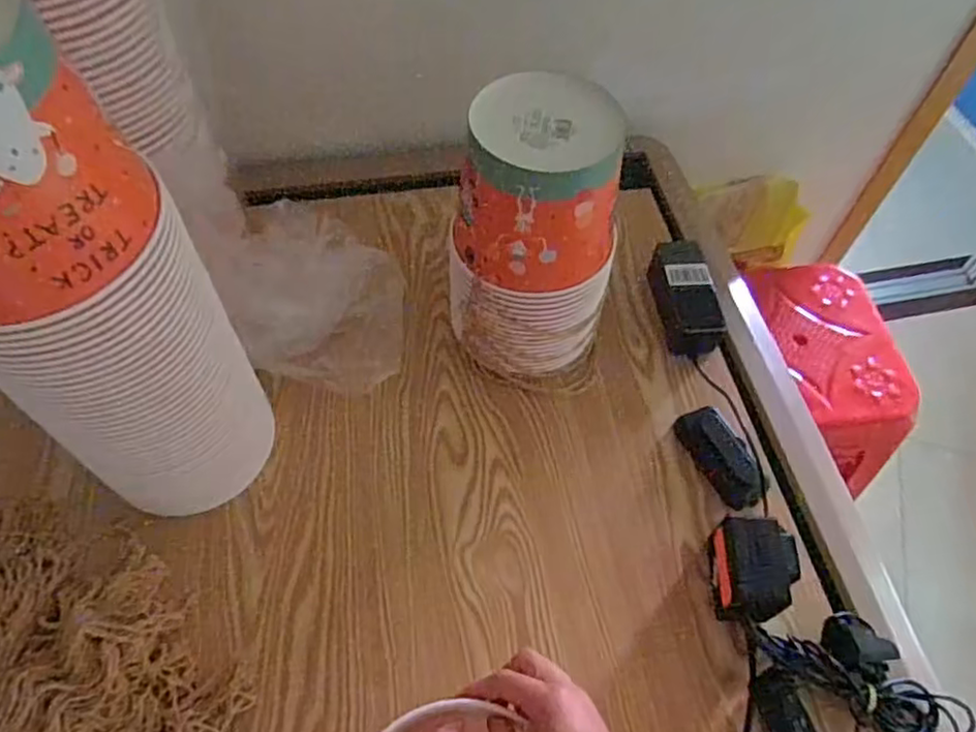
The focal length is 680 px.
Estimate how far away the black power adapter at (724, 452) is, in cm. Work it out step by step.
Edge pixels: (687, 413), (757, 503)
Physical size ~ 11.6 cm
Size in pixels = sqrt((757 - 687)**2 + (503 - 413)**2) = 114 px
Distance = focal length * physical size / size in pixels = 680 * 11.6 / 114 = 69.2 cm
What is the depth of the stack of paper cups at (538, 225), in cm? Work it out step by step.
Edge pixels: (547, 71), (517, 376)
Physical size ~ 29.8 cm
Size in pixels = sqrt((547 - 517)**2 + (376 - 71)**2) = 306 px
Distance = focal length * physical size / size in pixels = 680 * 29.8 / 306 = 66.2 cm
